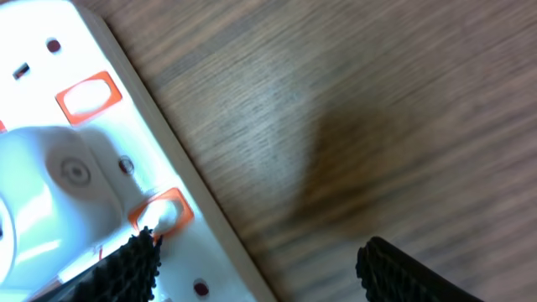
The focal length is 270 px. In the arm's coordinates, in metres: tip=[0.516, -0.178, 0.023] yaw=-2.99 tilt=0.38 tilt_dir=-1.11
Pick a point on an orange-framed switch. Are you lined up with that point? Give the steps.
Orange-framed switch: pixel (159, 213)
Spot straight below the gripper: (273, 224)
Gap right in the image ≈ -0.042 m
Gap up in the image ≈ 0.009 m
Image right, in the arm's axes = (cos(yaw), sin(yaw)) = (cos(-2.99), sin(-2.99)) = (-0.989, -0.151)
Image up, in the arm's axes = (-sin(yaw), cos(yaw)) = (0.151, -0.989)
Move = gap right * image right + gap up * image up = -0.042 * (-0.989, -0.151) + 0.009 * (0.151, -0.989) = (0.043, -0.003) m
New position = tip + move = (0.516, -0.178) + (0.043, -0.003) = (0.559, -0.181) m
Distance to move = sqrt(0.043^2 + (-0.003)^2) = 0.043 m
Lined up (within 0.02 m)? 0.043 >= 0.02, so no
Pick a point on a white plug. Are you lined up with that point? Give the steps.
White plug: pixel (58, 181)
Spot straight below the gripper: (273, 224)
Gap right in the image ≈ -0.054 m
Gap up in the image ≈ 0.028 m
Image right, in the arm's axes = (cos(yaw), sin(yaw)) = (cos(-2.99), sin(-2.99)) = (-0.989, -0.151)
Image up, in the arm's axes = (-sin(yaw), cos(yaw)) = (0.151, -0.989)
Move = gap right * image right + gap up * image up = -0.054 * (-0.989, -0.151) + 0.028 * (0.151, -0.989) = (0.058, -0.020) m
New position = tip + move = (0.516, -0.178) + (0.058, -0.020) = (0.574, -0.198) m
Distance to move = sqrt(0.058^2 + (-0.020)^2) = 0.061 m
Lined up (within 0.02 m)? 0.061 >= 0.02, so no
